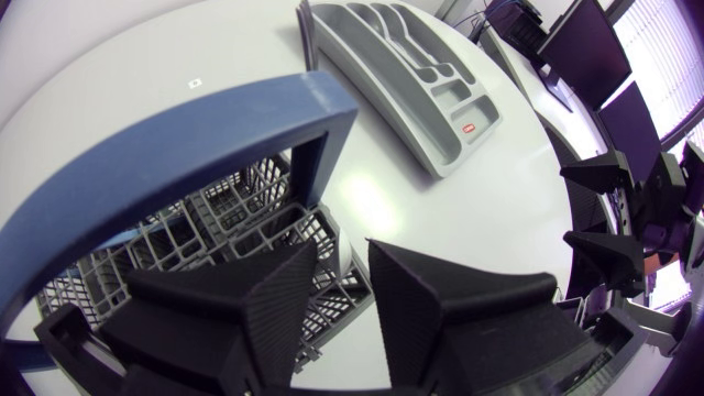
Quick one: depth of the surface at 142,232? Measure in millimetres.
101 mm
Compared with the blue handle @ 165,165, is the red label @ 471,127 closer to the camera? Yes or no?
no
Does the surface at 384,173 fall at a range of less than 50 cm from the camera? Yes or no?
yes
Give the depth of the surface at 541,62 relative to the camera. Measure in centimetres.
90.1 cm
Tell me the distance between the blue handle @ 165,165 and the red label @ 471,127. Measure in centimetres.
48.2 cm
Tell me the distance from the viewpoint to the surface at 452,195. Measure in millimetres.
336 mm
